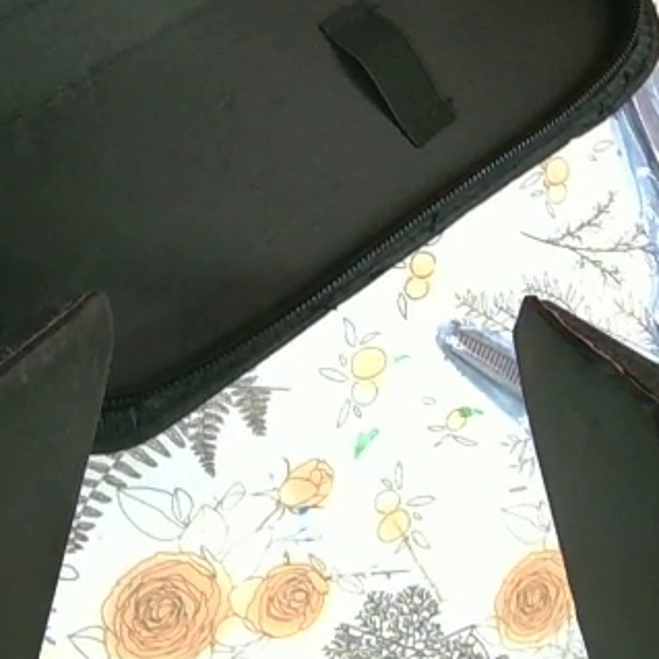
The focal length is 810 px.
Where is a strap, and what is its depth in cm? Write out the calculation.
Position in the image: (358, 29)
Opposite edges: (343, 7), (441, 129)
Apparent size = √((441 − 343)² + (129 − 7)²) = 156 px
True size ≈ 4.4 cm
Depth = focal length × true size / apparent size = 810 × 4.4 / 156 = 22.8 cm
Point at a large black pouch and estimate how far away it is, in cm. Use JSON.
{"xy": [164, 13], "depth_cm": 21.5}
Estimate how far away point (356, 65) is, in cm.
22.3
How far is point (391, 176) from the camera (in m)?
0.215
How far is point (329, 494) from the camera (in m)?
0.265
